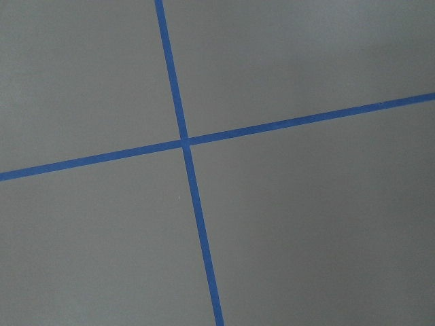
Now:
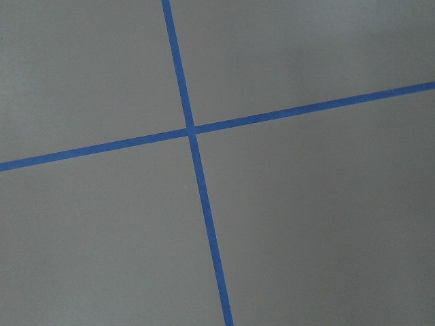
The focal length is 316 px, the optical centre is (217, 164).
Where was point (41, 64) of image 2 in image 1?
[38, 75]
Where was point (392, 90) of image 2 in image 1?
[385, 102]
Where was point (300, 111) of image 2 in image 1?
[293, 123]
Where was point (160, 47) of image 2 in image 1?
[154, 59]
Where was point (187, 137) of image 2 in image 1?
[181, 148]
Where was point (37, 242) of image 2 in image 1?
[34, 251]
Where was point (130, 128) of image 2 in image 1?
[125, 139]
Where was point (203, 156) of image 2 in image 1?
[197, 167]
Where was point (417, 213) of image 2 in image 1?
[408, 224]
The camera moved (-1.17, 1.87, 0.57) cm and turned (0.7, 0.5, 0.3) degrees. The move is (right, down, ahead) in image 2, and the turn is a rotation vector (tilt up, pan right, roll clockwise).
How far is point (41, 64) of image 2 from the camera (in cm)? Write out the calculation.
Same point in image 1: (38, 75)
Lens distortion: small
With the camera's turn undone = (38, 75) rotated by (-0.7, -0.5, -0.3) degrees = (34, 80)
Parallax in y = 80 - 64 = 16 px
Pixels from centre = 80 - 164 = -84 px
Depth = (focal length * move down - pixels from centre * move ahead) / parallax = (316 * 1.87 - (-84) * 0.57) / 16 = (590.92 - (-47.88)) / 16 = 638.8 / 16 = 39.9 cm
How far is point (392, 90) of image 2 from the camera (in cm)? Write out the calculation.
Same point in image 1: (385, 102)
Lens distortion: small
With the camera's turn undone = (385, 102) rotated by (-0.7, -0.5, -0.3) degrees = (381, 105)
Parallax in y = 105 - 90 = 15 px
Pixels from centre = 105 - 164 = -59 px
Depth = (focal length * move down - pixels from centre * move ahead) / parallax = (316 * 1.87 - (-59) * 0.57) / 15 = (590.92 - (-33.63)) / 15 = 624.55 / 15 = 41.6 cm
